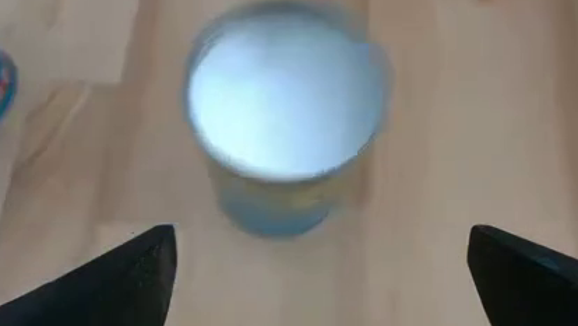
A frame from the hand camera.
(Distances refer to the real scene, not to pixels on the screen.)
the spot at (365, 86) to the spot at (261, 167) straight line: 4.4 centimetres.
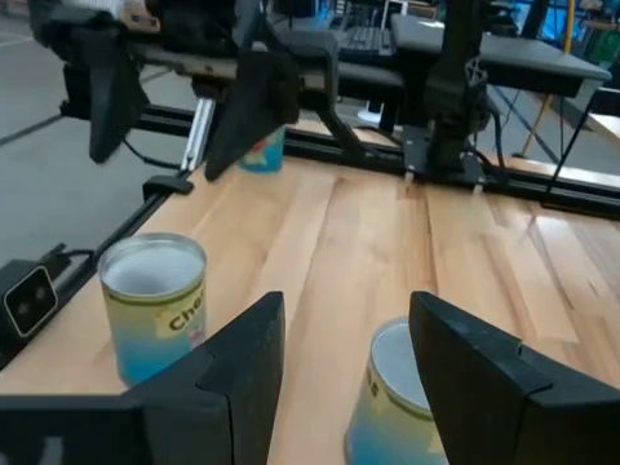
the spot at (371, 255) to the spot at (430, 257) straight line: 7.1 centimetres.
